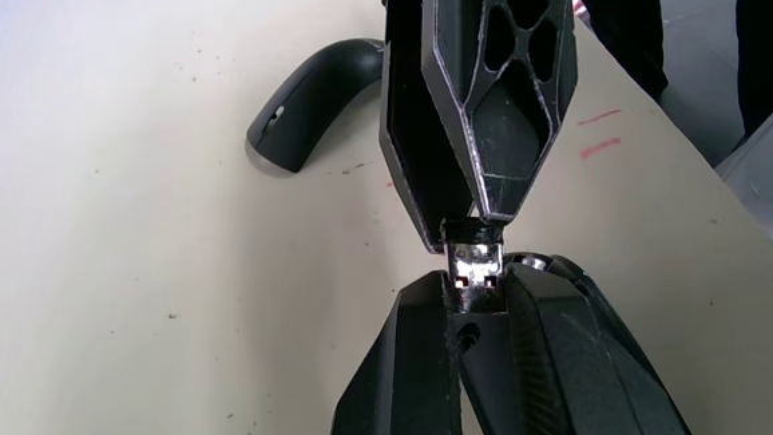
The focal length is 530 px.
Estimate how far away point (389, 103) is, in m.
0.131
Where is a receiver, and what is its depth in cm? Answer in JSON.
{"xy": [471, 271], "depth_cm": 10.1}
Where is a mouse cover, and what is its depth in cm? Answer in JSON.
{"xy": [314, 99], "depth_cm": 29.4}
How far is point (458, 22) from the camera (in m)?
0.094
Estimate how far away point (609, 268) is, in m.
0.211
